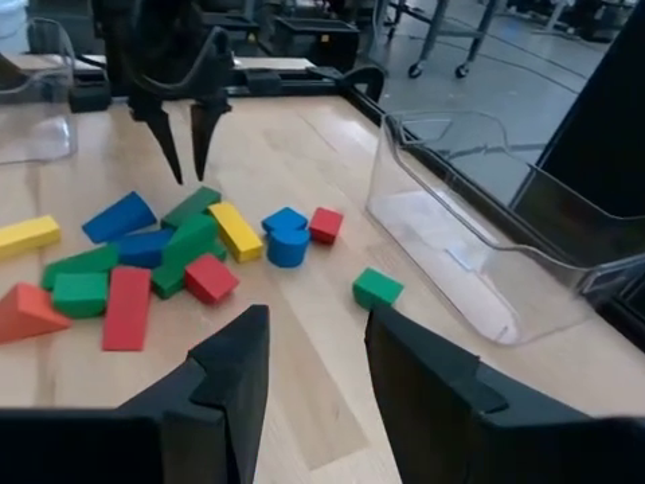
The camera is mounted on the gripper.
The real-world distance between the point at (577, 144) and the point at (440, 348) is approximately 164.0 cm.
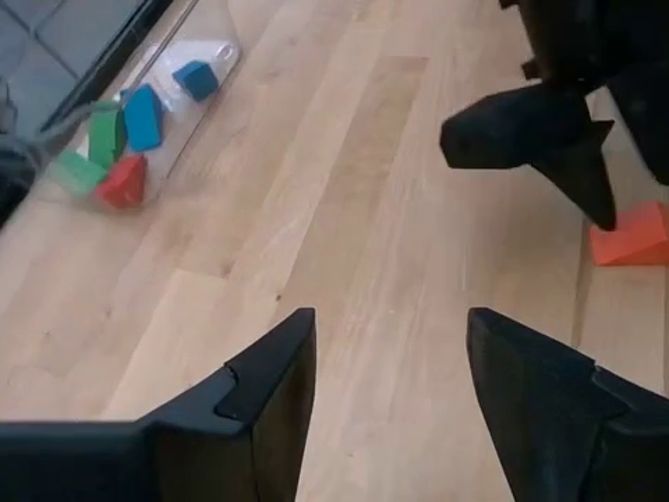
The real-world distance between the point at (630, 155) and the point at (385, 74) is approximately 21.6 cm.
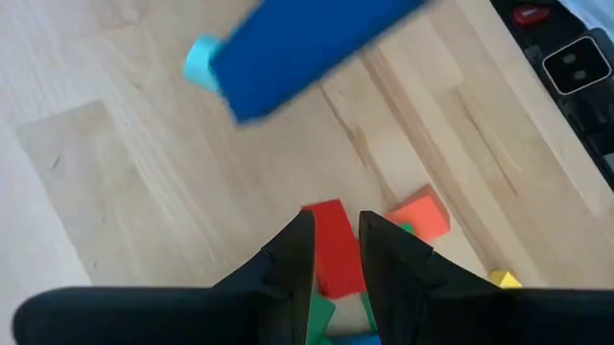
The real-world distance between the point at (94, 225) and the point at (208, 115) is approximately 9.6 cm.
